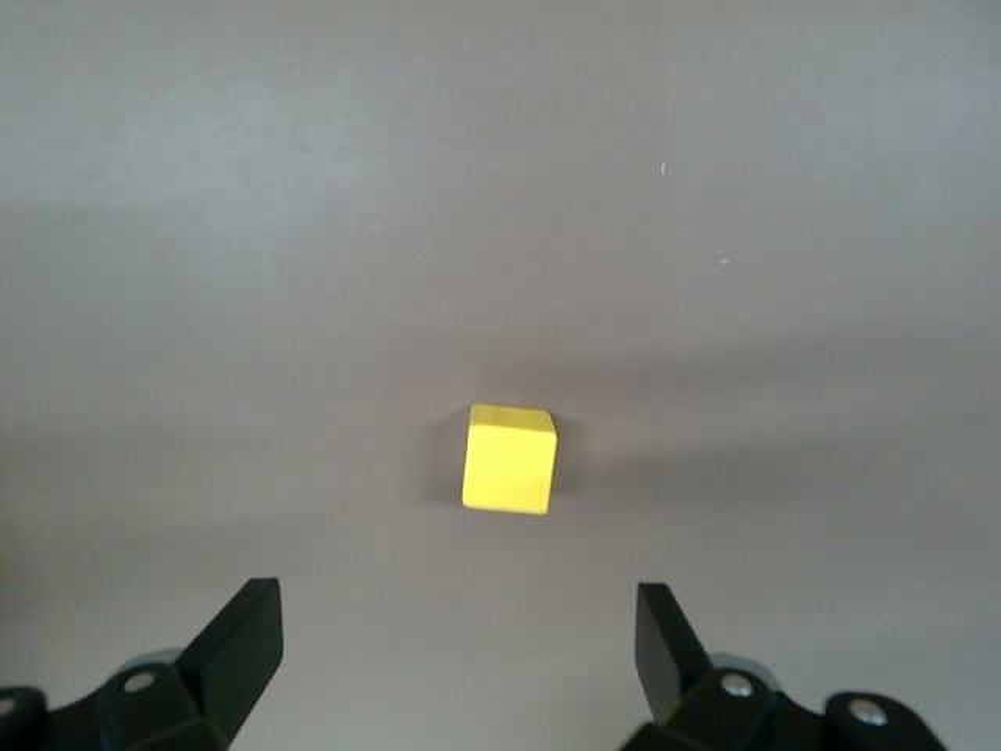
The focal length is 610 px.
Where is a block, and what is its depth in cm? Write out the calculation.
Location: (510, 459)
Opposite edges: (464, 455), (555, 463)
Apparent size = sqrt((555 - 464)**2 + (463 - 455)**2) = 91 px
Actual size ~ 5.1 cm
Depth = focal length * actual size / apparent size = 610 * 5.1 / 91 = 34.2 cm
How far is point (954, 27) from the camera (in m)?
0.34
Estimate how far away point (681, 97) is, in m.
0.35
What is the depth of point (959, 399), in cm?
39.1
